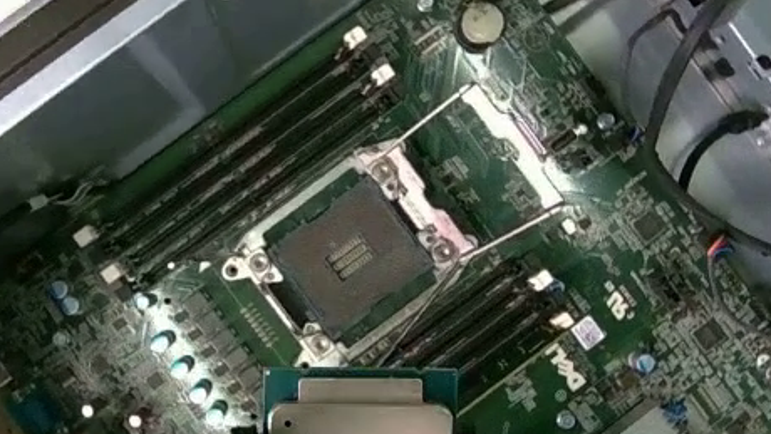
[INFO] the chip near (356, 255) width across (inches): 3
